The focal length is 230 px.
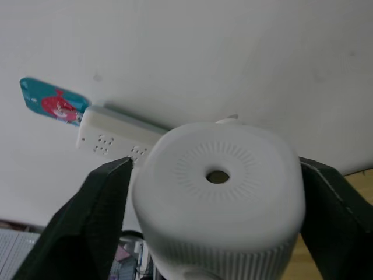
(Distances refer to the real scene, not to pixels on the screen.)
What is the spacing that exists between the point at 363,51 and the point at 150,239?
21.0 cm

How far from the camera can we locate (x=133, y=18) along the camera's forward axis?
0.597 ft

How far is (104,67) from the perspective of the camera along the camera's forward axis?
0.22 meters

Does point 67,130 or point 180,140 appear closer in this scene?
point 180,140

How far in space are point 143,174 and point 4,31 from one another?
0.736ft

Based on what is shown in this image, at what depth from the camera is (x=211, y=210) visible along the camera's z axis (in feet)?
0.23

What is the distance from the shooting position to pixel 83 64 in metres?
0.22

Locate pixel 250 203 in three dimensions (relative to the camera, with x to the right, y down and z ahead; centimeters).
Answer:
(1.9, 2.0, 6.9)

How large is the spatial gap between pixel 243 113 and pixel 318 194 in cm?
18.5

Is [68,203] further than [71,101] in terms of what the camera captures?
No

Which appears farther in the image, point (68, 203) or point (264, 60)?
point (264, 60)

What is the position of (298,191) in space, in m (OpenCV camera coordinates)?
(0.035, 0.017, 0.070)

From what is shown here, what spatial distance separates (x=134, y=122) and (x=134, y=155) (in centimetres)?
4.6

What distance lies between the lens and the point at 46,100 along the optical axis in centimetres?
27.0

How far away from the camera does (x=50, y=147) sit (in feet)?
1.17

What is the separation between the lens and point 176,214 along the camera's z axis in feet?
0.23

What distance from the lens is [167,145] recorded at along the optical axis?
0.09 metres
